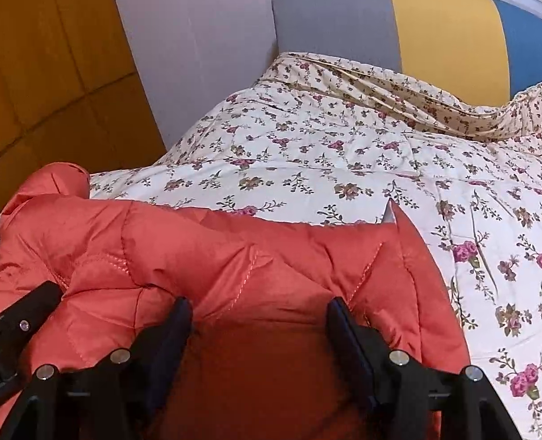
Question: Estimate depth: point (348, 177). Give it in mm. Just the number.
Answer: 257

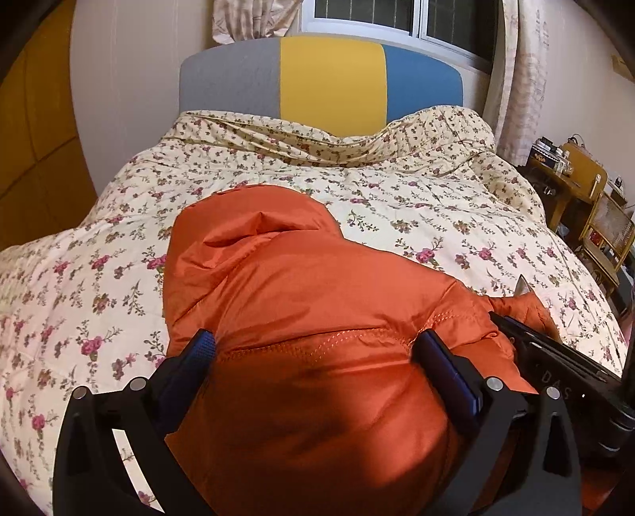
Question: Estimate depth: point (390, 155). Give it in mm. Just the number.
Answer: 793

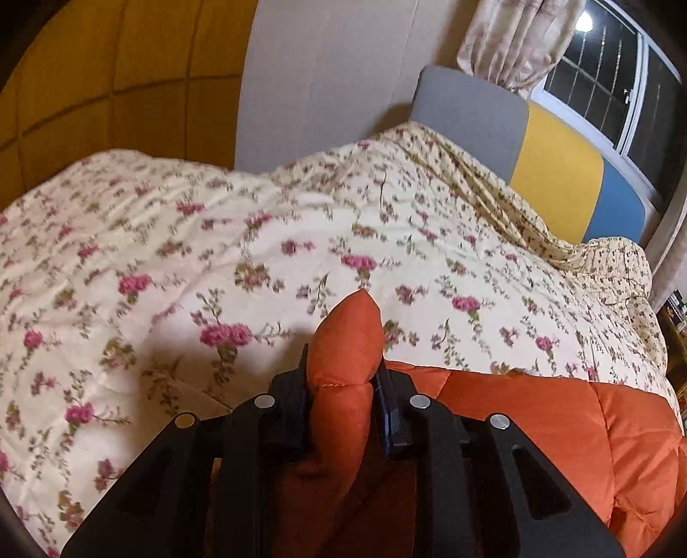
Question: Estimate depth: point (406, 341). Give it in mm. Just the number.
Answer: 179

